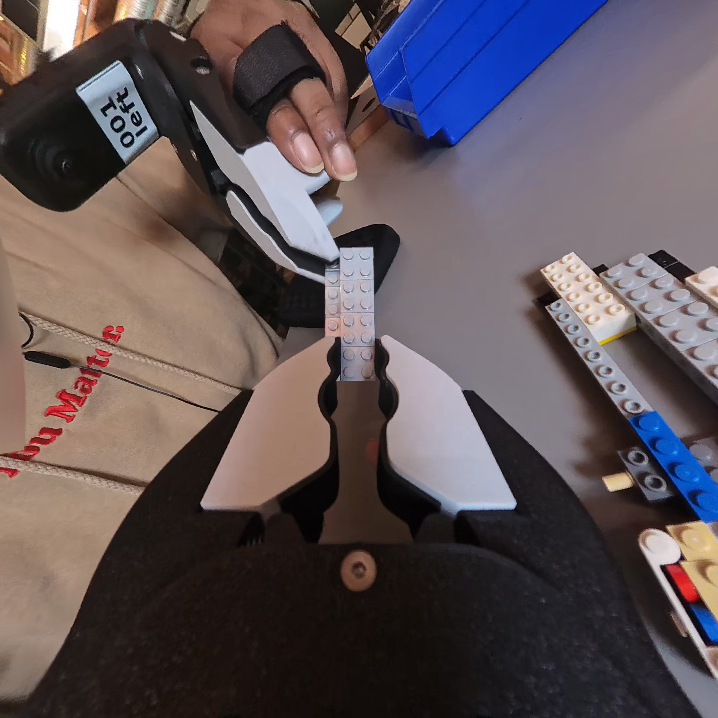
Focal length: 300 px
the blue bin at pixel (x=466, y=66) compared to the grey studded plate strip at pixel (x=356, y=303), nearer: The grey studded plate strip
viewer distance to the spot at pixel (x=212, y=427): 0.081 m
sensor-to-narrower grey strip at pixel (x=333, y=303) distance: 0.149 m
